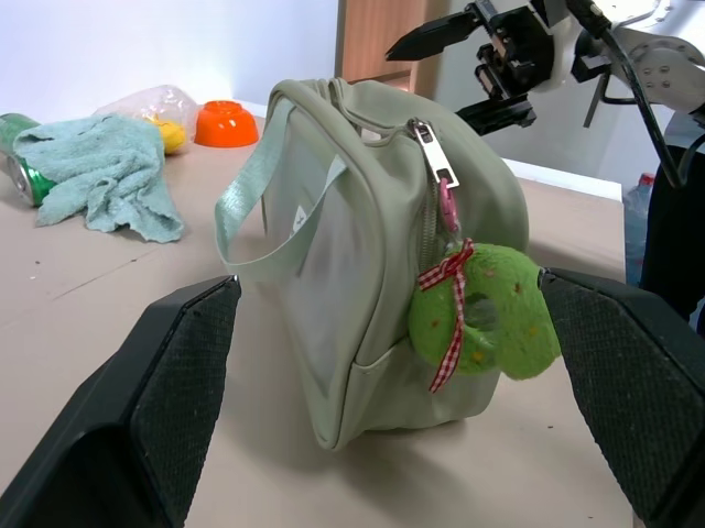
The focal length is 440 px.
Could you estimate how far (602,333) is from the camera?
7.8 cm

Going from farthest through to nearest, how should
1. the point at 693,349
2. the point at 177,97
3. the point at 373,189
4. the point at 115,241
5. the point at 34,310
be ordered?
the point at 177,97, the point at 115,241, the point at 34,310, the point at 373,189, the point at 693,349

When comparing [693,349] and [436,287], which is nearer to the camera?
[693,349]

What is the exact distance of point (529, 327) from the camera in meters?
0.155

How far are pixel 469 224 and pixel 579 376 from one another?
4.17 inches

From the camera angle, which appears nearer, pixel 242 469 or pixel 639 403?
pixel 639 403

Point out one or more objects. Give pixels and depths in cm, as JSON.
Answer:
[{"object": "green plush keychain", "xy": [500, 331], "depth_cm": 16.3}]

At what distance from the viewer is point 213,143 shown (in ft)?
2.157

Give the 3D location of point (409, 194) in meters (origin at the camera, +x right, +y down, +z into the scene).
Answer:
(0.022, -0.027, 0.169)

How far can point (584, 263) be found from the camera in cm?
43.0

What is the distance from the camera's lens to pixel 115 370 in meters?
0.064

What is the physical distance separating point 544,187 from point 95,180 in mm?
572

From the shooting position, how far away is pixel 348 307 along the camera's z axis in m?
0.179

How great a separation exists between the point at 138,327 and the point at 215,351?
1.7 cm

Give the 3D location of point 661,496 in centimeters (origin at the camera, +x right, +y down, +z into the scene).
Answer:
(4.5, 3.4, 6.3)

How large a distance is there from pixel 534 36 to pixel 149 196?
1.239 feet

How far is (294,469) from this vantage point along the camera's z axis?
21.6 cm

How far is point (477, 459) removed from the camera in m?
0.230
